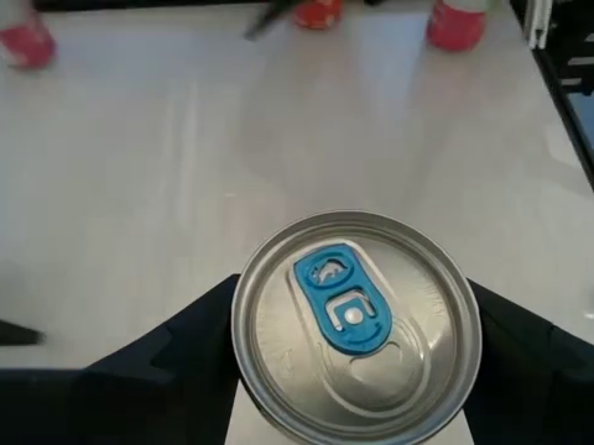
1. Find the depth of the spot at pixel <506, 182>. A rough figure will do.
approx. 41 centimetres
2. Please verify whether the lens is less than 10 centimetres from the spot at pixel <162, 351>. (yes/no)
yes
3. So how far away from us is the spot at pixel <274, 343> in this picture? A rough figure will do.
approx. 8 centimetres
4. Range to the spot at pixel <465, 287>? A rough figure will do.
approx. 8 centimetres
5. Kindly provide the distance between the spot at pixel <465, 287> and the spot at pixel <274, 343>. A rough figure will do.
approx. 4 centimetres
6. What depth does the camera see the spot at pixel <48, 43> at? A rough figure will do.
approx. 48 centimetres
